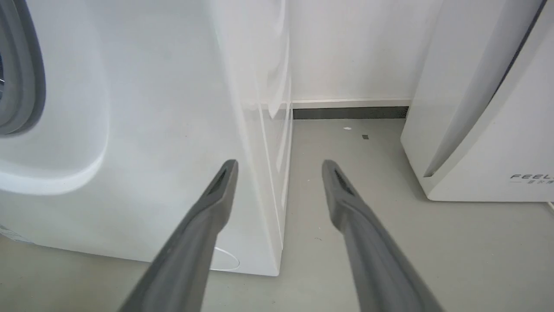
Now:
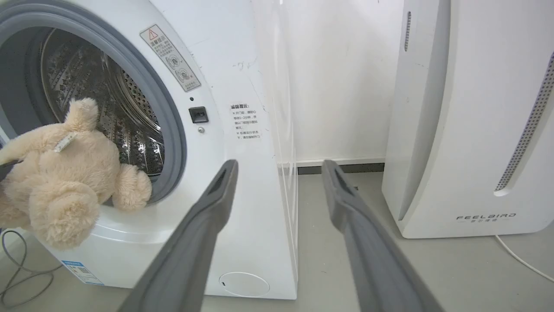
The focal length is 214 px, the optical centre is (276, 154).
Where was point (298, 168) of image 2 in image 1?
[294, 110]
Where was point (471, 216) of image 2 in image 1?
[532, 175]
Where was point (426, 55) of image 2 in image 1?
out of view
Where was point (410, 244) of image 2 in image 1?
[436, 207]
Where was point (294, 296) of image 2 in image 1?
[275, 273]
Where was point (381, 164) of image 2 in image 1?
[404, 109]
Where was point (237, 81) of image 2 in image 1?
out of view
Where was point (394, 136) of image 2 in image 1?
[439, 56]
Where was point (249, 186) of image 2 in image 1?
[162, 78]
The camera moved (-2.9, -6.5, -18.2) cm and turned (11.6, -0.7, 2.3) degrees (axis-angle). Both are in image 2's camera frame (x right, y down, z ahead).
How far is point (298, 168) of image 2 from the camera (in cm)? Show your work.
Match in image 1: (294, 110)
Lens distortion: small
With the camera's turn undone = (294, 110) rotated by (-11.6, 0.7, -2.3) degrees = (295, 153)
Shift in y = 153 - 168 = -15 px
Pixels from centre = 153 - 154 = -1 px
Depth = (focal length × move down - pixels from centre × move ahead) / shift = (214 × (-6.5) - (-1) × (-18.2)) / (-15) = (-1391 - 18.2) / (-15) = -1409.2 / (-15) = 93.9 cm
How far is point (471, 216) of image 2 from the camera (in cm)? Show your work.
Match in image 1: (532, 175)
Lens distortion: too large to triangulate
Depth by eye ≈ 52.6 cm
